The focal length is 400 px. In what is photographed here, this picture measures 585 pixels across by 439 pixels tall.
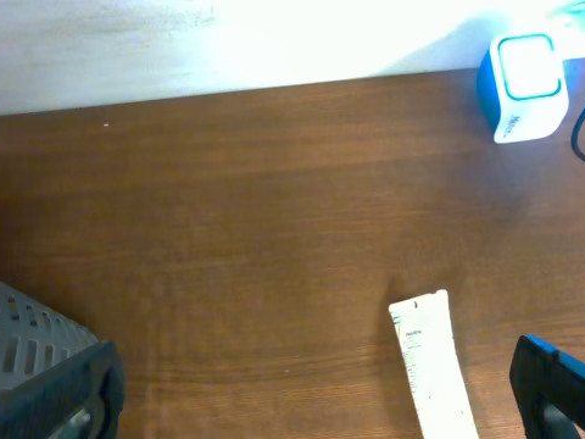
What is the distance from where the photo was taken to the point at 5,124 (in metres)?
0.649

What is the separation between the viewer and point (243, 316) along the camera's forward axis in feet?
1.577

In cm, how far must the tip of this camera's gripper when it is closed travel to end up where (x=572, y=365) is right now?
5.4

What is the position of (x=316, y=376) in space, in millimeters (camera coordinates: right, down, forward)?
(27, 176, 443)

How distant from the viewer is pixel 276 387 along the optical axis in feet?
1.454

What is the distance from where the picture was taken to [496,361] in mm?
425

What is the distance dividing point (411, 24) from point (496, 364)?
0.442 m

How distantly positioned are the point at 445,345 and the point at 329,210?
0.713 ft

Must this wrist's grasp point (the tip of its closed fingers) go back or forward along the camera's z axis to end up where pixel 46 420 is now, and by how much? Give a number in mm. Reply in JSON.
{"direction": "back", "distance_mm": 22}

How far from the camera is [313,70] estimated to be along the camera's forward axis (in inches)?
23.45

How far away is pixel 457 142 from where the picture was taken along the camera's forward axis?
1.790 ft

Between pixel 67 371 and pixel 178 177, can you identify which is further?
pixel 178 177

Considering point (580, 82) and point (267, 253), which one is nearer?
point (267, 253)

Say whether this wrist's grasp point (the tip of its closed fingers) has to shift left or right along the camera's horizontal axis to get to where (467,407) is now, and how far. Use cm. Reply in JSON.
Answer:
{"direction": "right", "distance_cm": 17.8}

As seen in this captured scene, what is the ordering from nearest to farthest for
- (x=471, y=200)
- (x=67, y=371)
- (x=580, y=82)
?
(x=67, y=371) → (x=471, y=200) → (x=580, y=82)

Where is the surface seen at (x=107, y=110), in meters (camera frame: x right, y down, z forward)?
(-0.288, -0.171, 0.638)

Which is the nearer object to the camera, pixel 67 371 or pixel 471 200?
pixel 67 371

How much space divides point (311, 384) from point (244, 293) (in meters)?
0.134

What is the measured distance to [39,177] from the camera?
1.964ft

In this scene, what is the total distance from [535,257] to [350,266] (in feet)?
0.753

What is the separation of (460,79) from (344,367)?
45.4cm

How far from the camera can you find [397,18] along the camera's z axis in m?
0.517

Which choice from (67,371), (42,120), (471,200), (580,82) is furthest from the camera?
(42,120)

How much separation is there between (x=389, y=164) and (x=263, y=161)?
0.579ft

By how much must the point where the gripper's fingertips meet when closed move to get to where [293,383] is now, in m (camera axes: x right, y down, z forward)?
(-0.004, 0.150, 0.348)

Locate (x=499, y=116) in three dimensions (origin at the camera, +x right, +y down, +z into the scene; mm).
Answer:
(273, -136, 503)

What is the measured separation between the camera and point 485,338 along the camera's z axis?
437mm
